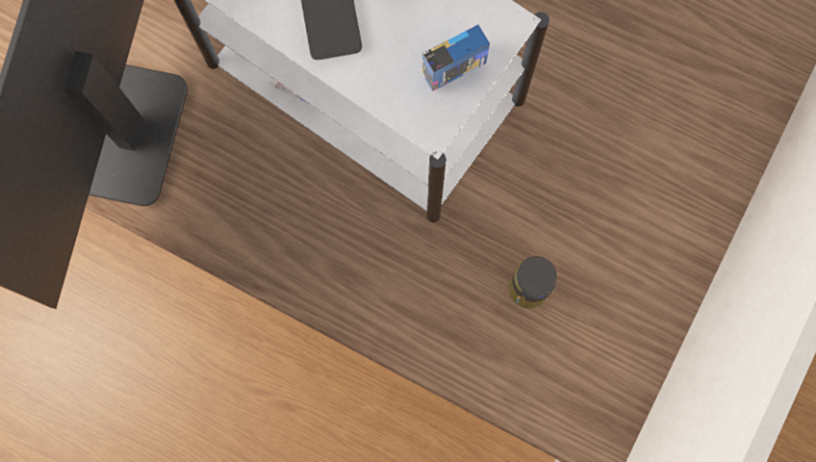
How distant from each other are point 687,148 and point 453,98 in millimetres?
494

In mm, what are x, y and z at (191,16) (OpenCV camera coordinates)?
(-307, -304, 1522)

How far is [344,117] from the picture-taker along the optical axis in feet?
5.020

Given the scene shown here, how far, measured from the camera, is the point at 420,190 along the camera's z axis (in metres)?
1.666

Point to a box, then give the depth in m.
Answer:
(455, 58), 1.311 m

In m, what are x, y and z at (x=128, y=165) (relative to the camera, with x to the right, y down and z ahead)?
(-0.437, -0.103, 1.674)

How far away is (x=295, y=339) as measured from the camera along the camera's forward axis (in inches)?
97.11

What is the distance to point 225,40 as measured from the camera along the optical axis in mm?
1556

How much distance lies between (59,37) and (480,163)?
657mm

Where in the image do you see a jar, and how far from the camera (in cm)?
(532, 282), 151.4 cm

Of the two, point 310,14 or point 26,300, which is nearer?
point 310,14

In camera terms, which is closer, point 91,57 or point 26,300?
point 91,57

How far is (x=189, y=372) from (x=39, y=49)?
1259 millimetres

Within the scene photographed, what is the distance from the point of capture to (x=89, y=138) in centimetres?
154.9

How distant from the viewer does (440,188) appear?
1.459 meters

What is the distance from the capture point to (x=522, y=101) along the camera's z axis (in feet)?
5.515

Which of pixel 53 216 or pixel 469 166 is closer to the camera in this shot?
pixel 53 216

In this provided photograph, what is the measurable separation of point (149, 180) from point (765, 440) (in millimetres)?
1024

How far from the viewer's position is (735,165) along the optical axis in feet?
5.505
